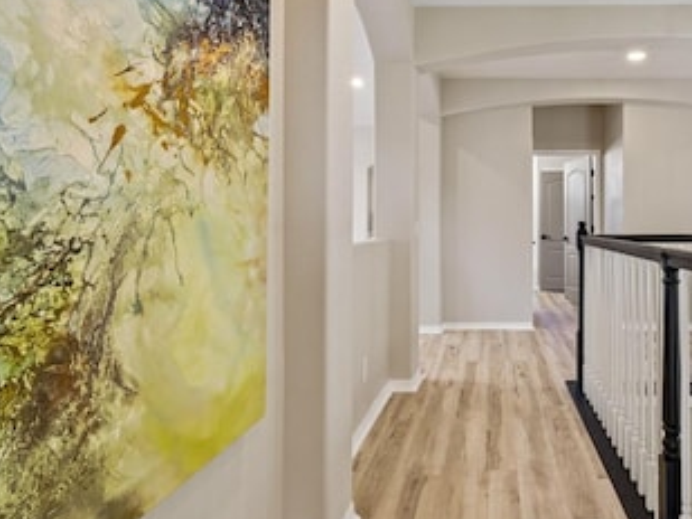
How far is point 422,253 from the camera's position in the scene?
609 centimetres

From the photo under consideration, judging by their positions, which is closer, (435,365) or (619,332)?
(619,332)

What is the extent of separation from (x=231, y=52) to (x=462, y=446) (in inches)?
88.7

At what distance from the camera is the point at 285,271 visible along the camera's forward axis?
194 centimetres

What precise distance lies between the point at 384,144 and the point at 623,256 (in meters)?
1.89

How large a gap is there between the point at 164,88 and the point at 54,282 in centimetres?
43

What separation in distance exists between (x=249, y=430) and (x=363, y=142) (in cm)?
718

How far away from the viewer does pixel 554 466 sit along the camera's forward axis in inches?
105

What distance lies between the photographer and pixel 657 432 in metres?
2.04

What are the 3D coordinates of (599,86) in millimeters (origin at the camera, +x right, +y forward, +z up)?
(2650, 5801, 1815)

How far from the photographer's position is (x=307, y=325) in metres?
1.96

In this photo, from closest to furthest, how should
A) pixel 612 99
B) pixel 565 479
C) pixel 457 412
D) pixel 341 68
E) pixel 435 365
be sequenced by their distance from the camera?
1. pixel 341 68
2. pixel 565 479
3. pixel 457 412
4. pixel 435 365
5. pixel 612 99

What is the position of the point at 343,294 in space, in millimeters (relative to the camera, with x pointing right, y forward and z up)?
(14, 2158, -112)

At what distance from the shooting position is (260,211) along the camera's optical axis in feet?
5.54

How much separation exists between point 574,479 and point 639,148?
4663mm

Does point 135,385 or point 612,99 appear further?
point 612,99

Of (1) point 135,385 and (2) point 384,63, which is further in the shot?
(2) point 384,63

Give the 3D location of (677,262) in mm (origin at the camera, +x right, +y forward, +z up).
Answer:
(972, 1621, -16)

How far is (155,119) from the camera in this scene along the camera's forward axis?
1195mm

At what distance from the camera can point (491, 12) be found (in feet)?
12.6

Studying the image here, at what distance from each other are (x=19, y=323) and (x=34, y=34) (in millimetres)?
387

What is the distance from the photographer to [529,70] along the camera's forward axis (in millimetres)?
5569

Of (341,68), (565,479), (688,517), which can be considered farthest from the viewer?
(565,479)
